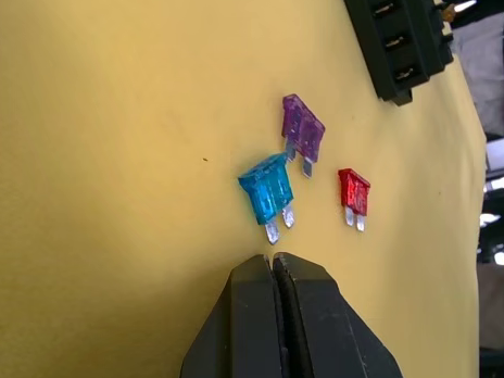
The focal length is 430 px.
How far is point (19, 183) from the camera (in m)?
0.064
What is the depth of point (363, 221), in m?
0.161
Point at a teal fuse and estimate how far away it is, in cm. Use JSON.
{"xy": [265, 181], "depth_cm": 10.7}
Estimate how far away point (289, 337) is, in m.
0.070
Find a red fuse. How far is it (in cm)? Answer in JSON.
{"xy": [354, 186], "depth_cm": 15.3}
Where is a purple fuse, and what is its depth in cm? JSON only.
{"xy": [303, 131], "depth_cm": 13.0}
